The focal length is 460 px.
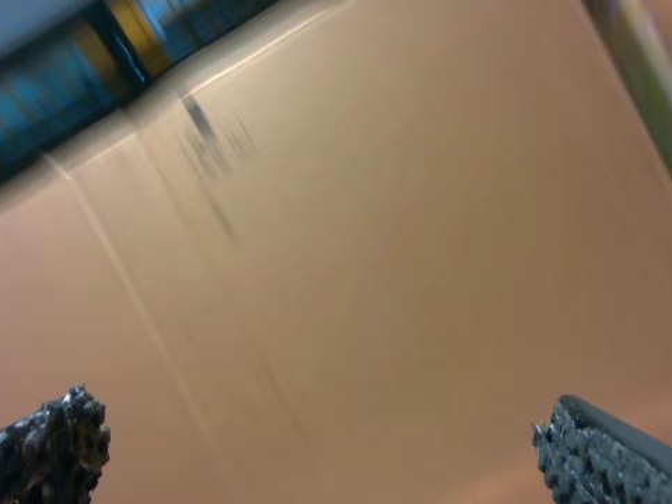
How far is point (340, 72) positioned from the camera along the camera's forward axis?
70.0 cm

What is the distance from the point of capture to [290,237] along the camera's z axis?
712mm

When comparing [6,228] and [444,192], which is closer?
[444,192]

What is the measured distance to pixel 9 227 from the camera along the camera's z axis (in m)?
0.765

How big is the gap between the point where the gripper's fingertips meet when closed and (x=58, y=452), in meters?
0.050

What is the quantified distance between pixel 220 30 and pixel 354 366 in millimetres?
2728

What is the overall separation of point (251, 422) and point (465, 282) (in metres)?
0.398

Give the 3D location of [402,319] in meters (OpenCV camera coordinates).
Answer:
(0.101, 0.103, 0.692)

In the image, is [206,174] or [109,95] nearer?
[206,174]

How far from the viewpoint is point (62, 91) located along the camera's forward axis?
2.897 m

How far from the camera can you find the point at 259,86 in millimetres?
719

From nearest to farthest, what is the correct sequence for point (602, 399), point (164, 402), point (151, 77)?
1. point (602, 399)
2. point (164, 402)
3. point (151, 77)

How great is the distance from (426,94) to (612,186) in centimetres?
30.2

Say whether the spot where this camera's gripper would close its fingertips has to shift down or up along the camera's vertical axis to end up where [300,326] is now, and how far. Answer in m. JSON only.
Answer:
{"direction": "down", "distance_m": 0.082}

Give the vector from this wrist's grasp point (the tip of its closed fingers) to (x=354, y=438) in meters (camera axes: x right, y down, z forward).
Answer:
(0.031, 0.254, 0.607)

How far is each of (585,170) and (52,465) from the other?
0.732 metres

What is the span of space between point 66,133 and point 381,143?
2.956 metres

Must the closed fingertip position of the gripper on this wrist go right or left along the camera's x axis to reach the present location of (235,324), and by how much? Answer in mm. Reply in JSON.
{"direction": "left", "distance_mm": 157}

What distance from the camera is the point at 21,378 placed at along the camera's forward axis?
75.6 cm

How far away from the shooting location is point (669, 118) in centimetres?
64.5

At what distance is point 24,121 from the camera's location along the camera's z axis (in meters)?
2.919

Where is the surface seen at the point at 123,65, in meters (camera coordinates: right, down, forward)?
(-1.356, -1.196, 2.871)

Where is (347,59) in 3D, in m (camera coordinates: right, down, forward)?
(0.019, -0.296, 0.698)

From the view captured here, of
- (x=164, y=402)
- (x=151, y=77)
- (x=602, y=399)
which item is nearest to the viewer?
(x=602, y=399)

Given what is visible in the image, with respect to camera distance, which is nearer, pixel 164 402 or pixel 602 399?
pixel 602 399

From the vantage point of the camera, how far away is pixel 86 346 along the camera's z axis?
747 millimetres

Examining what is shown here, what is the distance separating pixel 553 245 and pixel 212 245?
52.1 cm
